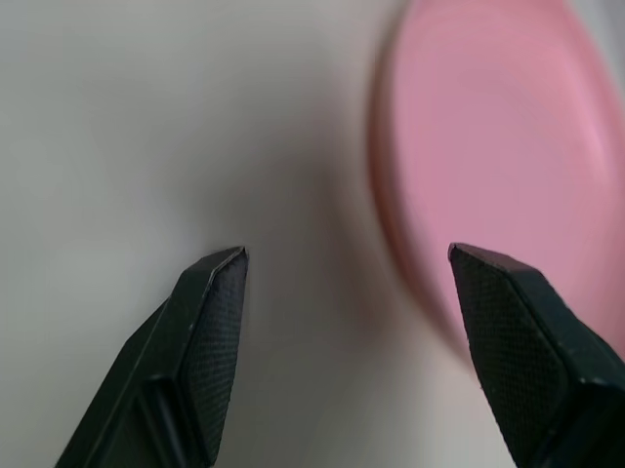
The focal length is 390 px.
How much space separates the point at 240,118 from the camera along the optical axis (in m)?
0.11

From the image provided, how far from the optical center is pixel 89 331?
81 mm

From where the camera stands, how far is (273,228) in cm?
11.2

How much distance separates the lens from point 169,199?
9.6 cm

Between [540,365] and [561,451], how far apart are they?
1.4cm

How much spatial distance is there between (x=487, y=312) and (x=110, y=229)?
0.278ft

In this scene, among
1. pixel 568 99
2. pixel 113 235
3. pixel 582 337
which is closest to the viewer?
pixel 582 337

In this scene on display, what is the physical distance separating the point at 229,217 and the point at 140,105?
3.6cm

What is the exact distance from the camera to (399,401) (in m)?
0.12

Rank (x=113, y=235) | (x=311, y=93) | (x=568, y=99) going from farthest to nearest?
1. (x=568, y=99)
2. (x=311, y=93)
3. (x=113, y=235)

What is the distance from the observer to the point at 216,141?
10.6cm

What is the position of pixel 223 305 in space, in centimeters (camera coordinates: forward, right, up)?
(7.9, -1.7, -1.5)

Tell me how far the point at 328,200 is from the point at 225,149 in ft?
0.12

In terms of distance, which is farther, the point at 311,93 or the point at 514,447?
the point at 311,93

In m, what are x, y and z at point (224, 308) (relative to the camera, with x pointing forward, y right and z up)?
(0.079, -0.017, -0.016)

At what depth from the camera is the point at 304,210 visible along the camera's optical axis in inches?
4.69

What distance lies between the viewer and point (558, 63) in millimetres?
218

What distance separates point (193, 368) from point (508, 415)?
2.33 inches

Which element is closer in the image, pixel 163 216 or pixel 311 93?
pixel 163 216

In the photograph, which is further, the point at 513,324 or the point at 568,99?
the point at 568,99

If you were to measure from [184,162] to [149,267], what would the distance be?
29 mm

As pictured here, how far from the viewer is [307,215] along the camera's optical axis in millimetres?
119

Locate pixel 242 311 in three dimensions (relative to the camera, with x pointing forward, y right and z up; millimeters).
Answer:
(97, -16, -20)
